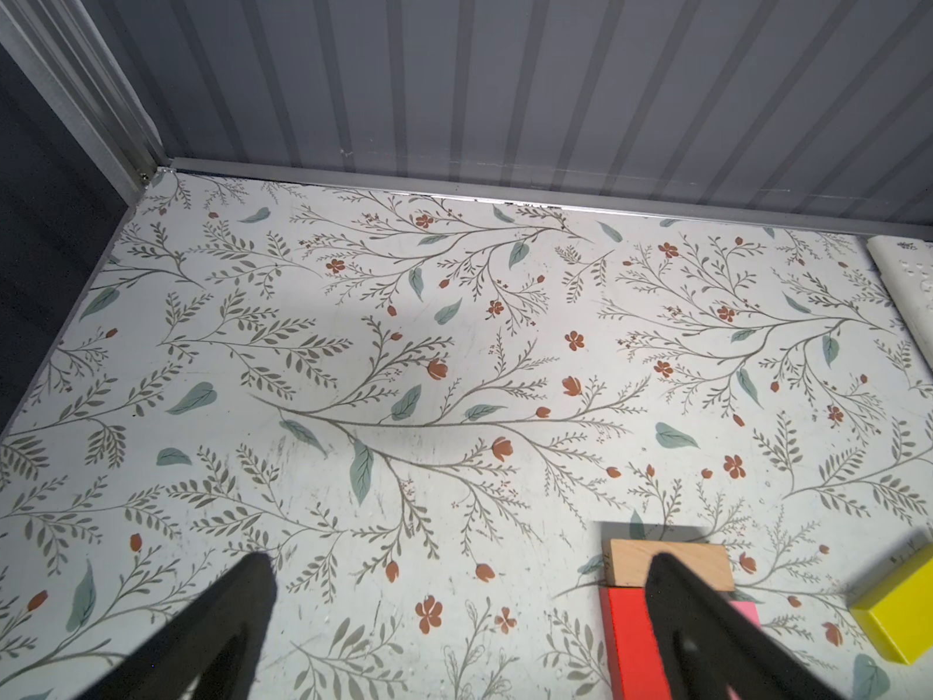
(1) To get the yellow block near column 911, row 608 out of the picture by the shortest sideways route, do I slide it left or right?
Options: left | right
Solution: right
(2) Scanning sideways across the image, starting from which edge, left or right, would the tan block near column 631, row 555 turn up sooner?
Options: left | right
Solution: right
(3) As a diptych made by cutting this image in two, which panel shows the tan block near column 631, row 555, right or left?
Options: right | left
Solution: right
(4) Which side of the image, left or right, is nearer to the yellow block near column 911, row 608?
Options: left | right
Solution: right
